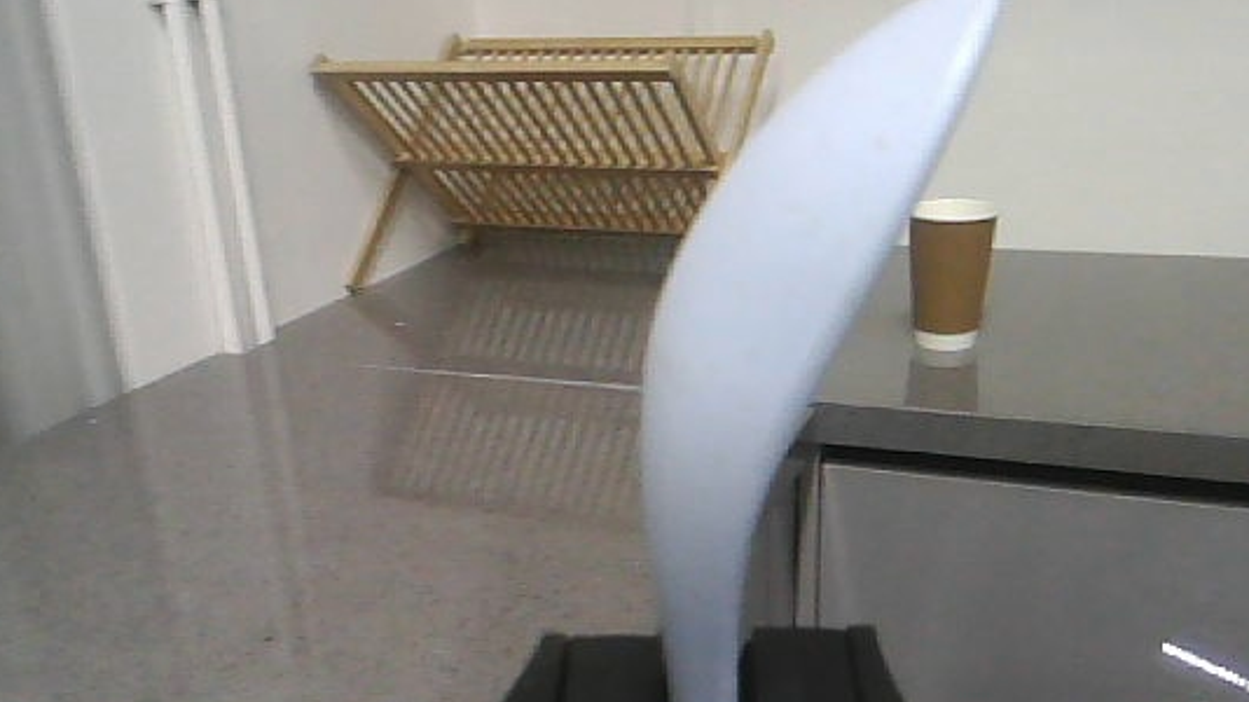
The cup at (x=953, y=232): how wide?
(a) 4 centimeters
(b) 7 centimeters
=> (b) 7 centimeters
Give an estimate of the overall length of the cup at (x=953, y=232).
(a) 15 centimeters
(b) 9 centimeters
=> (a) 15 centimeters
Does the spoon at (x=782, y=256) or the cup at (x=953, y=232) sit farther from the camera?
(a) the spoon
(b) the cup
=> (b) the cup
